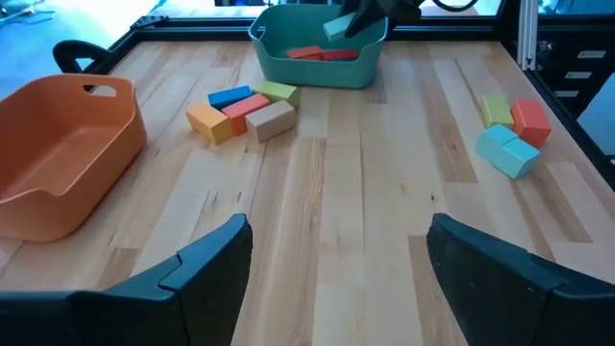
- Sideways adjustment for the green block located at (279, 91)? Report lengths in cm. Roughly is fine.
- I'd say 6 centimeters to the left.
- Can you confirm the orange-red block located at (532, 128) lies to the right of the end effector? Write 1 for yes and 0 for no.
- 1
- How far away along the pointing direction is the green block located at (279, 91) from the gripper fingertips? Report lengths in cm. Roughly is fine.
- It's 36 centimeters.
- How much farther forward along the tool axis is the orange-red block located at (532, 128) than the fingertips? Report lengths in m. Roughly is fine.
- That'd be 0.28 meters.
